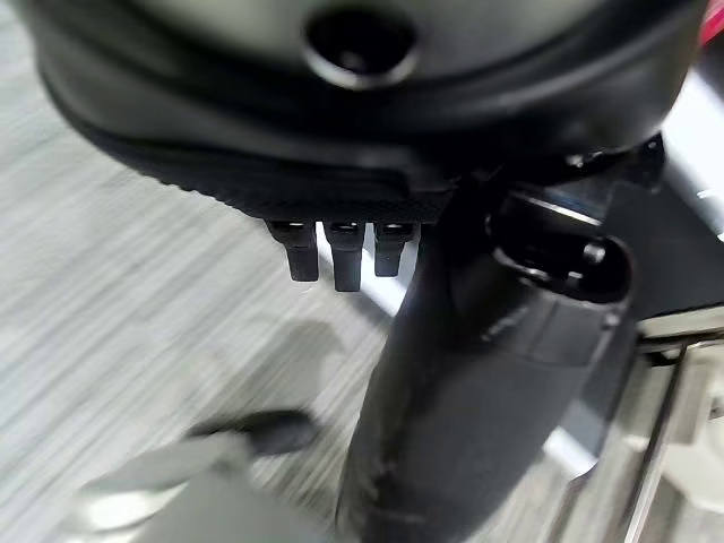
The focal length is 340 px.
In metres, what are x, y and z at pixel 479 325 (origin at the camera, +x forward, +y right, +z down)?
(0.066, 0.019, 0.008)

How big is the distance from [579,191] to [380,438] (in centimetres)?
7.1

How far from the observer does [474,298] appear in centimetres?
6.6

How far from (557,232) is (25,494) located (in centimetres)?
71.6

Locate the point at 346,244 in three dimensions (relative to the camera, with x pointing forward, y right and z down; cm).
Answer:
(14.8, -1.4, -1.7)

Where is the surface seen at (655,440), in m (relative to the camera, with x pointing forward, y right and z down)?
(0.596, 0.480, 0.271)

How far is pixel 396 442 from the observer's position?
8.2 cm

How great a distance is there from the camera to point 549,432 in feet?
0.243

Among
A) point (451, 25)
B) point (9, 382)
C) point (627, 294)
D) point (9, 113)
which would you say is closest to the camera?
point (451, 25)

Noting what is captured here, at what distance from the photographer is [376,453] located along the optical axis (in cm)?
9.1

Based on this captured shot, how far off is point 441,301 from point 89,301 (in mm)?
661

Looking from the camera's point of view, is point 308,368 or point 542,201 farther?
point 308,368

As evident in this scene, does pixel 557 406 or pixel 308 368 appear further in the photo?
pixel 308 368

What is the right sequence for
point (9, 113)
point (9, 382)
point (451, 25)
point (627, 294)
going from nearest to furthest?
point (451, 25)
point (627, 294)
point (9, 382)
point (9, 113)

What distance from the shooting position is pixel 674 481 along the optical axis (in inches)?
32.19

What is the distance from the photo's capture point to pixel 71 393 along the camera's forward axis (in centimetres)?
50.4

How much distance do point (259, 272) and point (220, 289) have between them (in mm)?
72

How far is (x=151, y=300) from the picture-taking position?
0.564m

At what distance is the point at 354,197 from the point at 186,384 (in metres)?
0.596

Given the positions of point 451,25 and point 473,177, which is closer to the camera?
point 451,25

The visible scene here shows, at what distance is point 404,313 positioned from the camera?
0.273 ft

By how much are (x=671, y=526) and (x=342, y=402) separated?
2.761 ft

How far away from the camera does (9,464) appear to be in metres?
0.459
